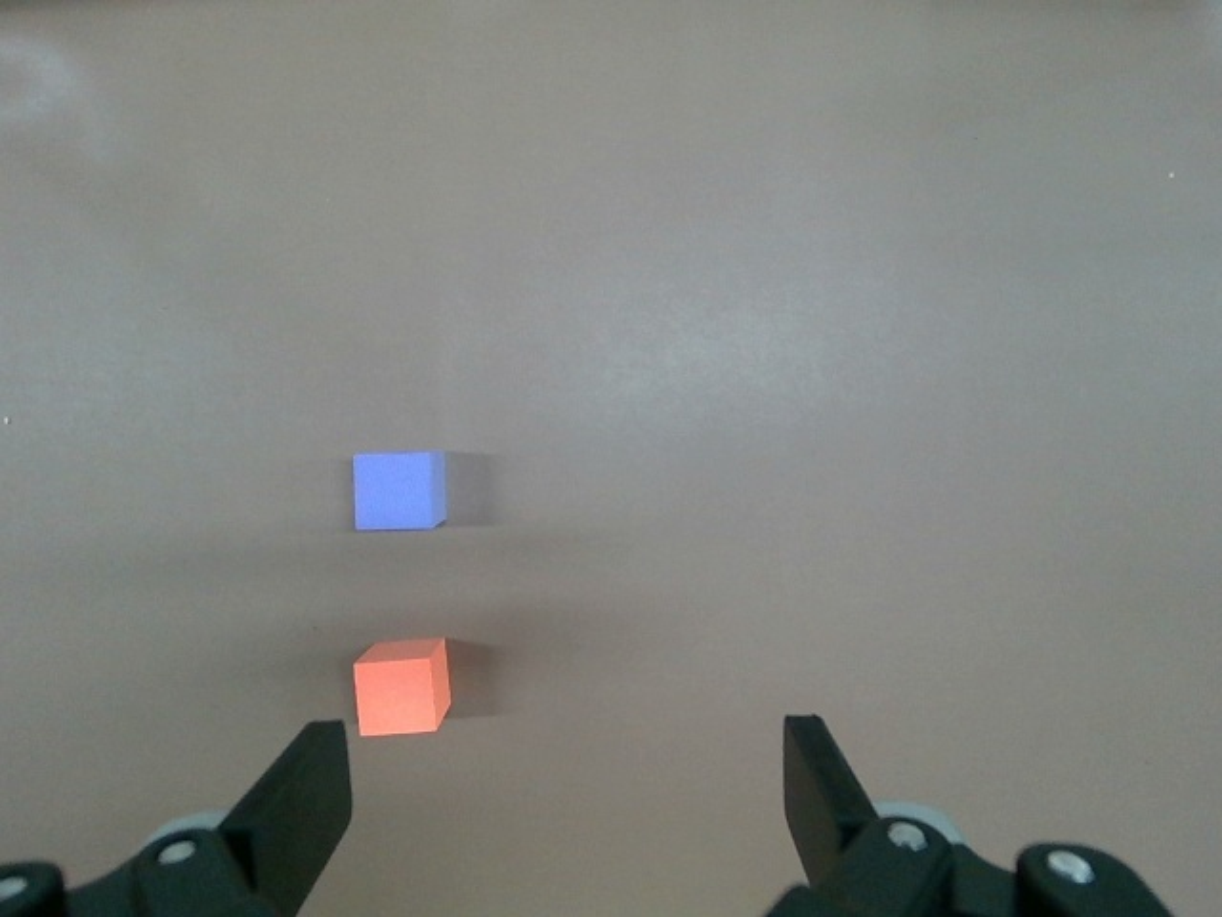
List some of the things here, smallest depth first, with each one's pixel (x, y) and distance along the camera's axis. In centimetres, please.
blue cube: [394, 491], 57.8 cm
orange cube: [401, 686], 59.0 cm

